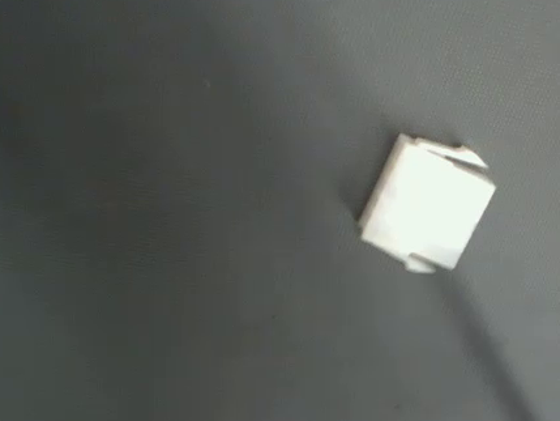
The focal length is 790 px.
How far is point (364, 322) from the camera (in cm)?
20.2
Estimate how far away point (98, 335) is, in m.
0.197
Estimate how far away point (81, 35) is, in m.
0.170
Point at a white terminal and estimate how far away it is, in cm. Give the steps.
Position in the image: (432, 195)
Edge pixels: (399, 259), (454, 147)
Apparent size = sqrt((454 - 399)^2 + (259 - 147)^2) = 125 px
Real size: about 2.8 cm
Depth = focal length * real size / apparent size = 790 * 2.8 / 125 = 17.7 cm
